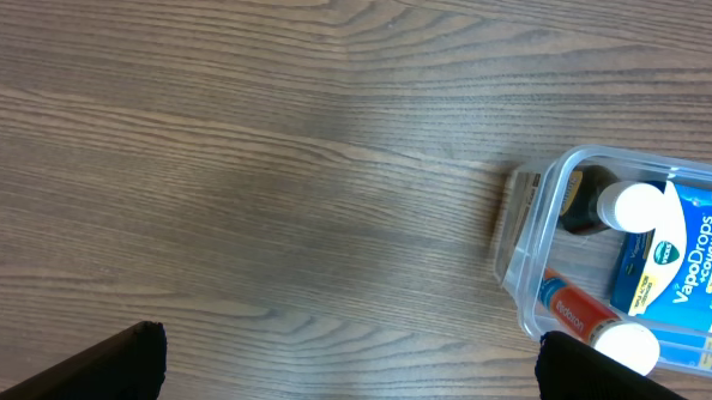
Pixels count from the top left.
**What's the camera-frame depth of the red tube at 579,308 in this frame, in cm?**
24.5

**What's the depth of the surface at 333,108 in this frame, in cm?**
34.0

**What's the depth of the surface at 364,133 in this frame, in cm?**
34.2

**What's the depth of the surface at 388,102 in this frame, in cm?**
33.9

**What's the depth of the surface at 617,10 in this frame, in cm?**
32.8

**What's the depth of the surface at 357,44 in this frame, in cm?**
33.5

